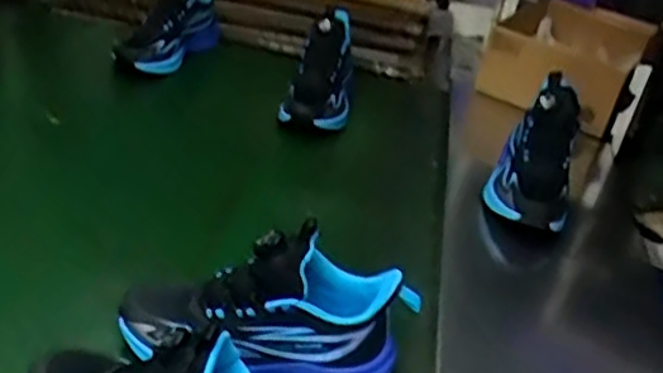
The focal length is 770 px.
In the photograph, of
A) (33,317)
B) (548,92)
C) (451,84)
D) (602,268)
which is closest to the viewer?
(33,317)

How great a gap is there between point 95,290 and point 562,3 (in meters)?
1.506

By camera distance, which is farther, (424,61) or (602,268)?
(424,61)

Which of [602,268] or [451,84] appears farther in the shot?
[451,84]

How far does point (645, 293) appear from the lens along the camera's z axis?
4.373 feet

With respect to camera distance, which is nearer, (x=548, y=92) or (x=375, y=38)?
(x=548, y=92)

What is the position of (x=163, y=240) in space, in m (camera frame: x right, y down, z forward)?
(-0.358, 0.116, 1.625)

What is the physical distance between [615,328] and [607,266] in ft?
0.402

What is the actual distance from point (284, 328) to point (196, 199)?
0.878 meters

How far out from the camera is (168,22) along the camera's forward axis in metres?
1.284

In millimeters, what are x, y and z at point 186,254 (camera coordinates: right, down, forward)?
(-306, 144, 1611)

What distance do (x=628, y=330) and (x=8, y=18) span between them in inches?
50.58

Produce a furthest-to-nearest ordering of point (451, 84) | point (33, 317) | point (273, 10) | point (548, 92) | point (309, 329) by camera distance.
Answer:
point (273, 10), point (451, 84), point (548, 92), point (33, 317), point (309, 329)

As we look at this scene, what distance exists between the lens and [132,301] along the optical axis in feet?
2.204

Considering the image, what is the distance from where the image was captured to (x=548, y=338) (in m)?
1.385

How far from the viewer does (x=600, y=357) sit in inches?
54.68

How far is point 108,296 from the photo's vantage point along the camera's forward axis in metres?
0.729

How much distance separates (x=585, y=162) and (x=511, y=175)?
14.52 inches

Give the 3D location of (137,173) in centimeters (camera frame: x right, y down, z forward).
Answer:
(-39.5, -2.6, 154.7)

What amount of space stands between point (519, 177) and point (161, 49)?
634 millimetres

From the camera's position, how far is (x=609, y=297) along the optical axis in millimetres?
1353

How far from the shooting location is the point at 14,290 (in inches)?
29.40

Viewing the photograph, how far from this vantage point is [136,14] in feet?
5.131
